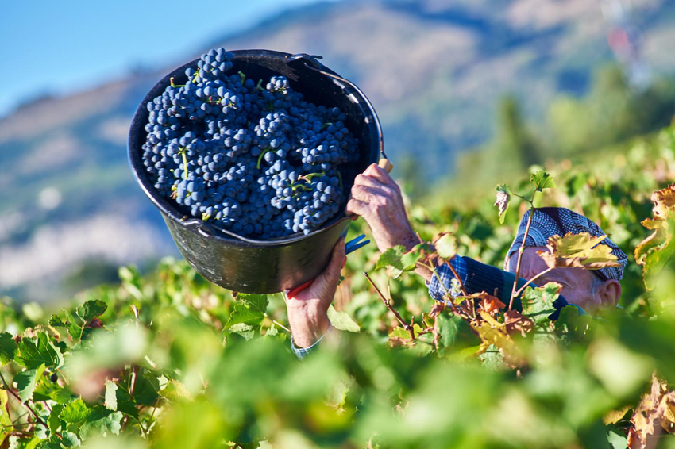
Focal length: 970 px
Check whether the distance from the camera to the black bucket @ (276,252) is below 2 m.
yes
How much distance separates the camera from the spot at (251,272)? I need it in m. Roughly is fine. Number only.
1.40
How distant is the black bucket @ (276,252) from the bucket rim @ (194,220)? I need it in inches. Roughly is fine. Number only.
5
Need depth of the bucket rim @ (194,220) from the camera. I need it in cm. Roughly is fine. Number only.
134
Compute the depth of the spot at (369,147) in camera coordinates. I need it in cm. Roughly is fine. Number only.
145
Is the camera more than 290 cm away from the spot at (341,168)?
no
